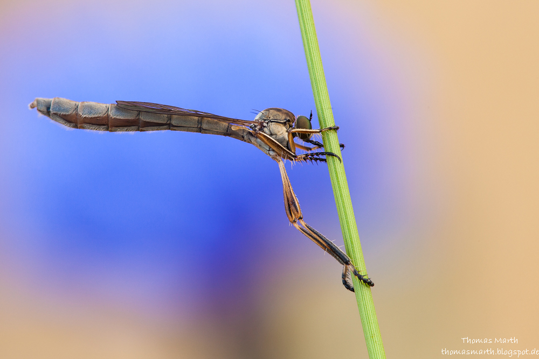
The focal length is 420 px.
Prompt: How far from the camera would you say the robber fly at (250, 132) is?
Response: It's roughly 0.8 in from the lens.

